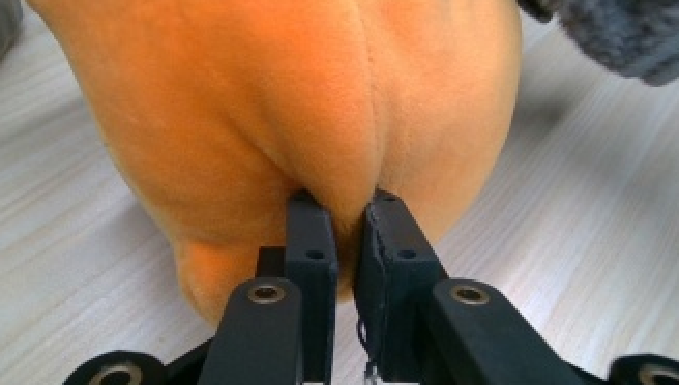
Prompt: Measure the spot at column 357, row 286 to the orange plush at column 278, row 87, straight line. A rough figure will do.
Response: 0.05 meters

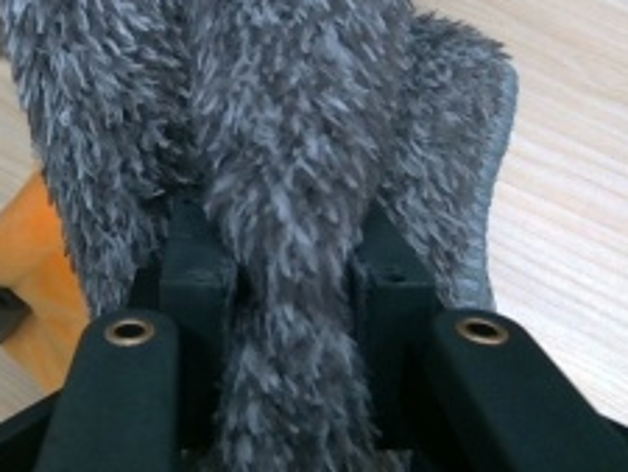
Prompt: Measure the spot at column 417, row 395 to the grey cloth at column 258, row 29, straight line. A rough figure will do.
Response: 0.05 meters

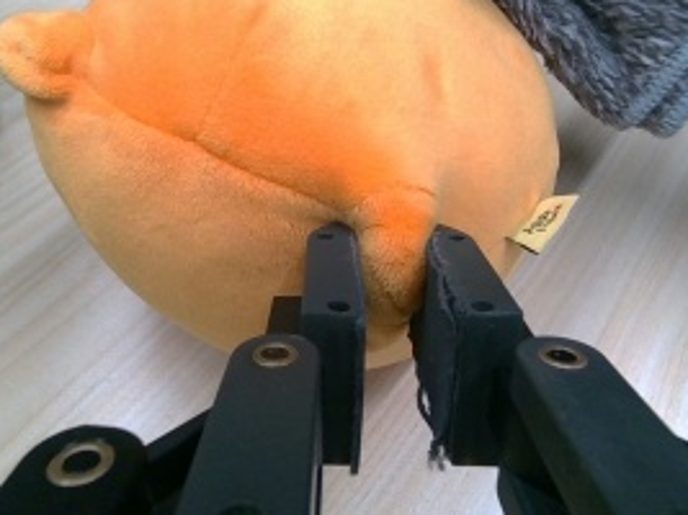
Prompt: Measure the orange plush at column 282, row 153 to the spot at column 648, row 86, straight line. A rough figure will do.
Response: 0.11 meters

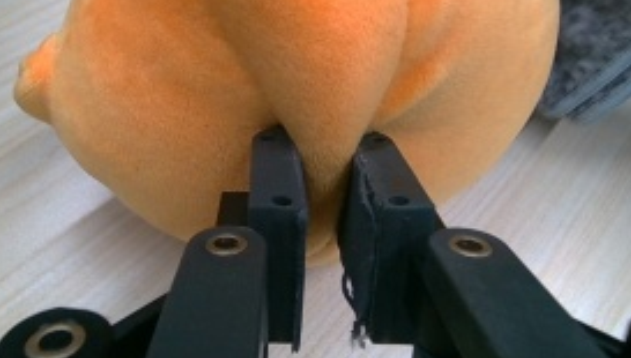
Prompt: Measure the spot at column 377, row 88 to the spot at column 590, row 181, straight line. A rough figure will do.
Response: 0.17 meters

